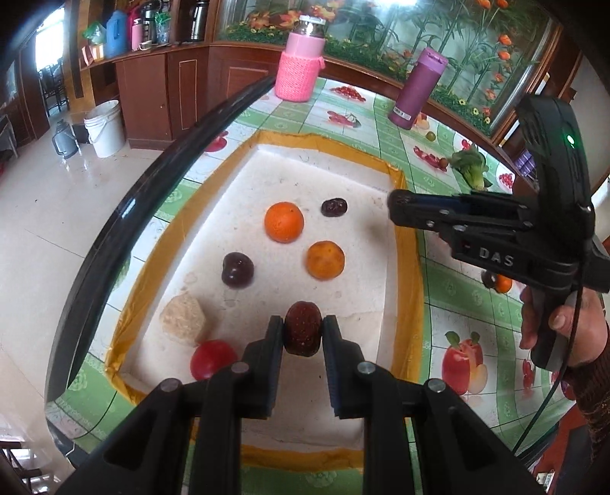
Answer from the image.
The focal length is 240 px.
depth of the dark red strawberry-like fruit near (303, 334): 11.0 cm
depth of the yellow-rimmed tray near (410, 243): 19.3 cm
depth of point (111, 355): 9.8 cm
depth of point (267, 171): 25.1 cm
